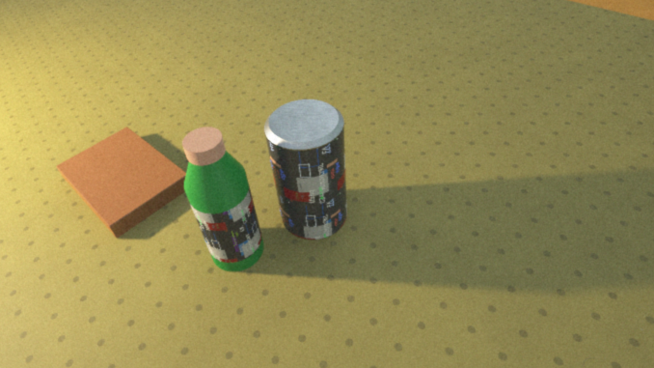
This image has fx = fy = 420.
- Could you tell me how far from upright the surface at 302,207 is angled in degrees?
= 0
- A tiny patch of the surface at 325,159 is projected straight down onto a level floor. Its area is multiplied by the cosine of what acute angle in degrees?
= 90
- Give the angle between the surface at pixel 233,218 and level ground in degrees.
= 90
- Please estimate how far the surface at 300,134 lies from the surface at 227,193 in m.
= 0.07
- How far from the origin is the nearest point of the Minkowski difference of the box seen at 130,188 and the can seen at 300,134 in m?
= 0.11
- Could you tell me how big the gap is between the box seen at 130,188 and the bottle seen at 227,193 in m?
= 0.08
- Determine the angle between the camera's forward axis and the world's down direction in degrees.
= 44
